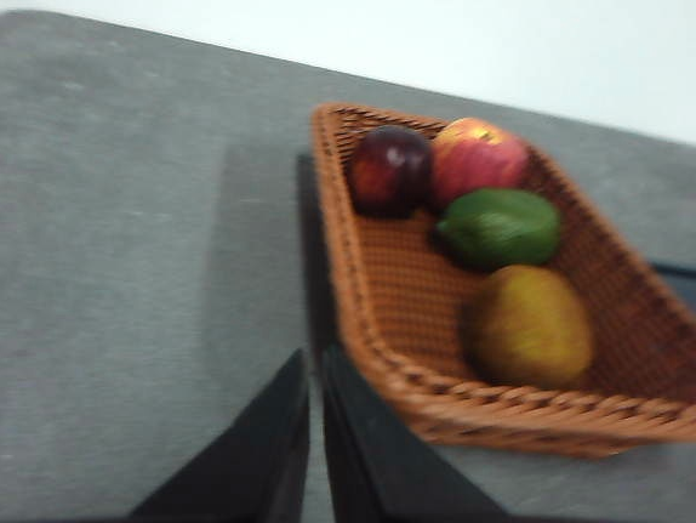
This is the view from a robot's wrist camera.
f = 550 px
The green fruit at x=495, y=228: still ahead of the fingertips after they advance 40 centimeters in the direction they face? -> No.
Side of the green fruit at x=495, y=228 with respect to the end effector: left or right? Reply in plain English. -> I'd say right.
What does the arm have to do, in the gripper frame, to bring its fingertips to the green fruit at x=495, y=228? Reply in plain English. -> The gripper should go 11.1 centimeters to the right, 4.9 centimeters down and 22.3 centimeters forward.
